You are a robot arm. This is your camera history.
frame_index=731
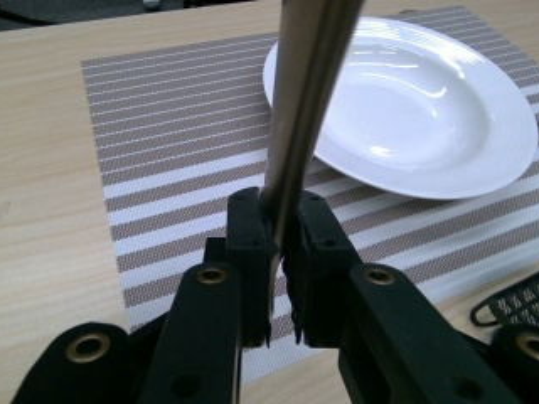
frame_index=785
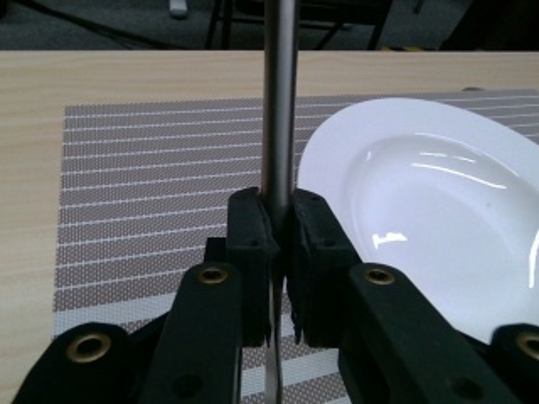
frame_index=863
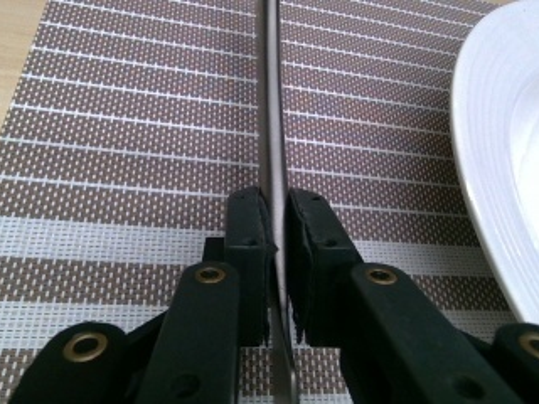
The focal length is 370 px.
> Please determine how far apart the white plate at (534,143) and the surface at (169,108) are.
0.145 m
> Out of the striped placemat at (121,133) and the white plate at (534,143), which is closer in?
the striped placemat
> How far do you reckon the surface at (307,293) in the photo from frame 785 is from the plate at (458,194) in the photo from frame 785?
0.227 m
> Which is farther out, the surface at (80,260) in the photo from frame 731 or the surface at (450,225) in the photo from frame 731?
the surface at (450,225) in the photo from frame 731
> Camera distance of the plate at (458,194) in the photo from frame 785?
0.269 m
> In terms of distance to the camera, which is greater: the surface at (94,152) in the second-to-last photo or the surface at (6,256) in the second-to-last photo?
the surface at (94,152) in the second-to-last photo
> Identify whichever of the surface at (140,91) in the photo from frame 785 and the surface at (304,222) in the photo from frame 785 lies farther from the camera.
the surface at (140,91) in the photo from frame 785
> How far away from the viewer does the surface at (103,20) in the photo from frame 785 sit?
1.365 m
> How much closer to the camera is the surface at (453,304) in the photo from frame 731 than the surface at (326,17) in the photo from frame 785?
0.695 m
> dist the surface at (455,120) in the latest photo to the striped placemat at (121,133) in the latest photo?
0.102 m
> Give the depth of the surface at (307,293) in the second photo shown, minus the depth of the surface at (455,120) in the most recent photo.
-0.027 m
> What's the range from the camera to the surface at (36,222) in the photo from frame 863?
0.097 m
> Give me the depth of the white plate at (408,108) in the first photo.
0.325 m
